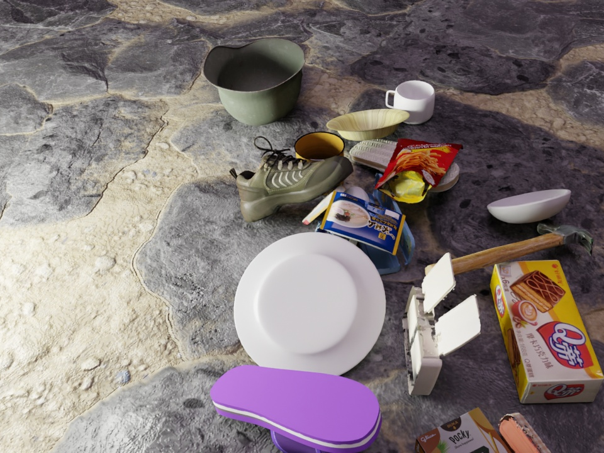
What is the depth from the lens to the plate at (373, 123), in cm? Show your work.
Edge pixels: (326, 126), (409, 115)
Real size across the view ≈ 18.7 cm
Apparent size = √((409 − 326)² + (126 − 115)²) = 84 px
Focal length ≈ 580 px
Depth = focal length × real size ÷ apparent size = 580 × 18.7 ÷ 84 = 129.1 cm
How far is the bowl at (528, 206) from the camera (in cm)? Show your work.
Edge pixels: (487, 210), (571, 195)
Real size across the view ≈ 15.7 cm
Apparent size = √((571 − 487)² + (210 − 195)²) = 85 px
Depth = focal length × real size ÷ apparent size = 580 × 15.7 ÷ 85 = 107.1 cm
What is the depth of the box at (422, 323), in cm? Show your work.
Edge pixels: (448, 253), (410, 394)
Real size across the view ≈ 21.2 cm
Apparent size = √((448 − 410)² + (394 − 253)²) = 146 px
Depth = focal length × real size ÷ apparent size = 580 × 21.2 ÷ 146 = 84.2 cm
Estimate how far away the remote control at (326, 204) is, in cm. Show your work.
Edge pixels: (343, 185), (304, 224)
Real size across the view ≈ 10.3 cm
Apparent size = √((343 − 304)² + (224 − 185)²) = 55 px
Depth = focal length × real size ÷ apparent size = 580 × 10.3 ÷ 55 = 108.6 cm
